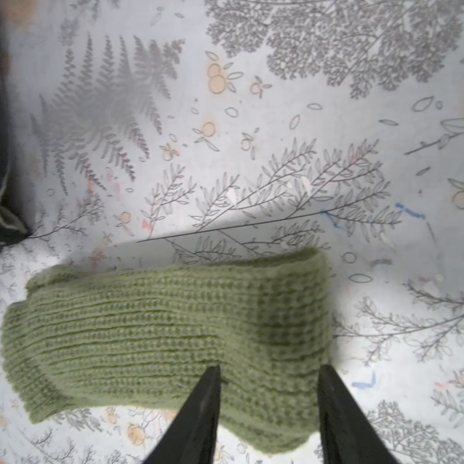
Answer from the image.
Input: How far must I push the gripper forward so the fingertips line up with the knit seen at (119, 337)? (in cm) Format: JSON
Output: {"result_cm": 6.0}
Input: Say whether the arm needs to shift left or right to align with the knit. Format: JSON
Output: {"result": "left"}
